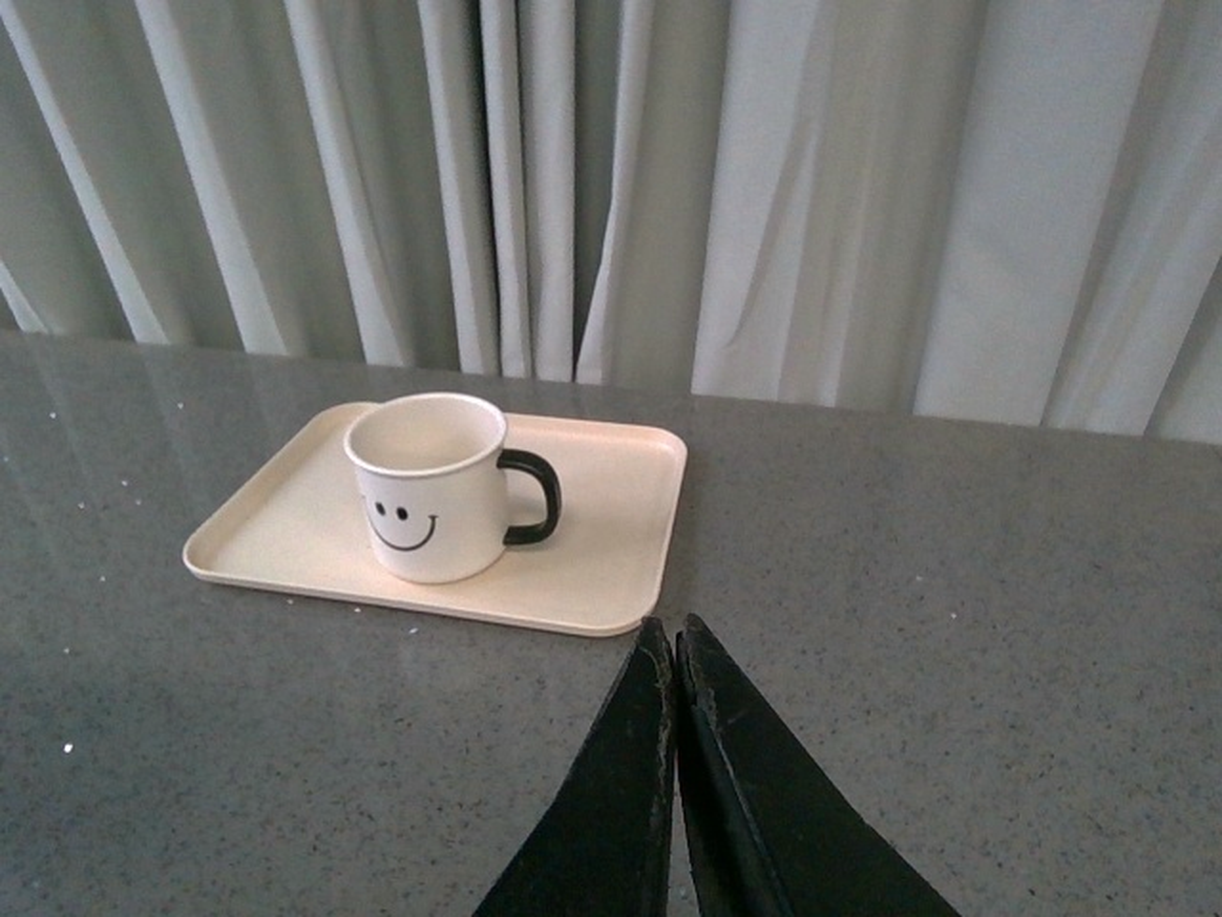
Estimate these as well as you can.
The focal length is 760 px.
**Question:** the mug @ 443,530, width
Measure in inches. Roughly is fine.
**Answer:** 4

